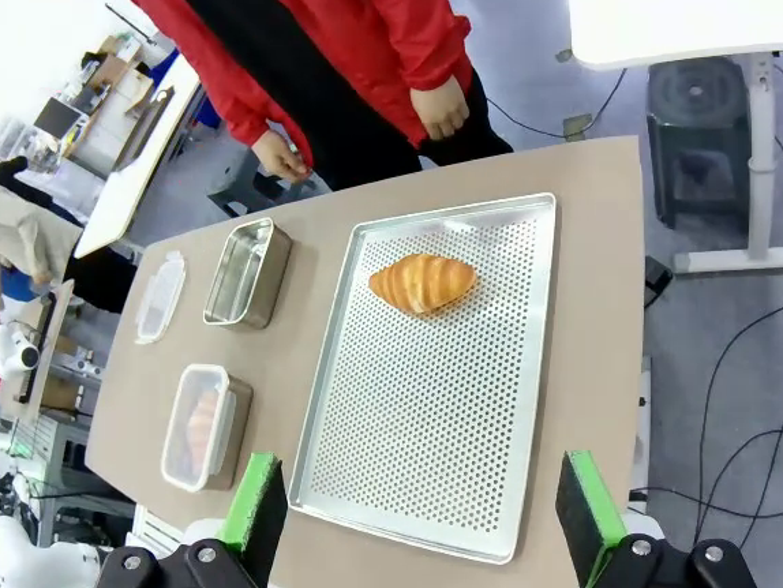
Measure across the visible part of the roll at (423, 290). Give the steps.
Real size ≈ 7.2 cm
Opposite edges: (423, 254), (423, 315)
Size in the image = 315 − 254 = 61 px
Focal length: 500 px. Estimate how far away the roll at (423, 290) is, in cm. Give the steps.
Depth = focal length × real size ÷ size in the image = 500 × 7.2 ÷ 61 = 59.0 cm
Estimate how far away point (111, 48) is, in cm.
318.2
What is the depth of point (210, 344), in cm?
82.6
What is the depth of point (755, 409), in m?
1.043
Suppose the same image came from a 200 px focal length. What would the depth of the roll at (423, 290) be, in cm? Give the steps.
Depth = focal length × real size ÷ size in the image = 200 × 7.2 ÷ 61 = 23.6 cm
